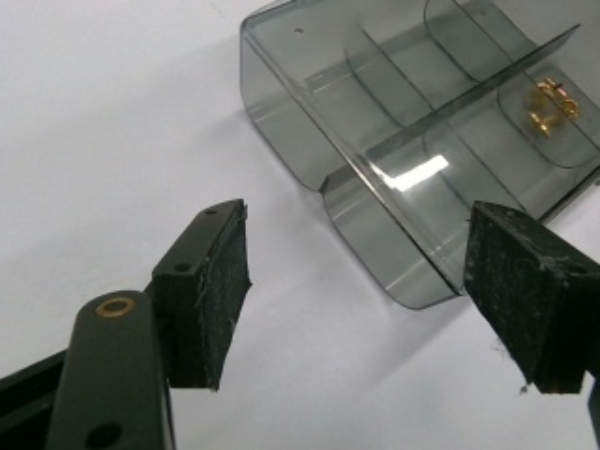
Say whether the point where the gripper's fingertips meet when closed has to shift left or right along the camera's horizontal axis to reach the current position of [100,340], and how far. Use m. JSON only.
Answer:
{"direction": "left", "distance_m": 0.045}

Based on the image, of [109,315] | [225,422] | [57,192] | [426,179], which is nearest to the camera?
[109,315]

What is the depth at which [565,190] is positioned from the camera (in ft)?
0.639

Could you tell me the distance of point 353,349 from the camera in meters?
0.156

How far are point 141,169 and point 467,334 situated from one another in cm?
15.3

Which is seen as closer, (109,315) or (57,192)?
(109,315)

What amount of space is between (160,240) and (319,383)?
8.2cm

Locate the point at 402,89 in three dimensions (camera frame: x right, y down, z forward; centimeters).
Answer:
(4.8, -6.4, 18.8)

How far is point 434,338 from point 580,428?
70 mm

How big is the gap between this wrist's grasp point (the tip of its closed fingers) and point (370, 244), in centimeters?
4.5

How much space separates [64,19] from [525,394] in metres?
0.265

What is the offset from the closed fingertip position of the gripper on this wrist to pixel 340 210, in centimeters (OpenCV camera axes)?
(0.1, -0.8, 4.9)

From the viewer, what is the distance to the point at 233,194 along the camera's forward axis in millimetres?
174

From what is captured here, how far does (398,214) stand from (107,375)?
0.311ft

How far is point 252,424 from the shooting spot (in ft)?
0.466

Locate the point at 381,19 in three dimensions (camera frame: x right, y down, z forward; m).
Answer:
(0.042, -0.106, 0.208)

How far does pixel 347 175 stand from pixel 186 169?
75 millimetres

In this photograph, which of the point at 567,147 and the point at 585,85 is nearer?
the point at 567,147

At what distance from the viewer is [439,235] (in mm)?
179

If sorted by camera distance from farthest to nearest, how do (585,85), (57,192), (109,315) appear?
(585,85) > (57,192) > (109,315)

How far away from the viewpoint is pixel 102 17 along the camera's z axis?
0.200 meters

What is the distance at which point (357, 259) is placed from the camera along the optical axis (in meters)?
0.171

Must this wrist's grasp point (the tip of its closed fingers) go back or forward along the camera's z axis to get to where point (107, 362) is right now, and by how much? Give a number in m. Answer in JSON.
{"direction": "back", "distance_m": 0.052}

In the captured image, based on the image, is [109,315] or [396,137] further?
[396,137]

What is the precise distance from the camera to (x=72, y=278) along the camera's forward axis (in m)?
0.153

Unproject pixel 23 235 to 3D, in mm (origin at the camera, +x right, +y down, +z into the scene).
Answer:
(-104, 4, 156)

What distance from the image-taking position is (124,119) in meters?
0.181
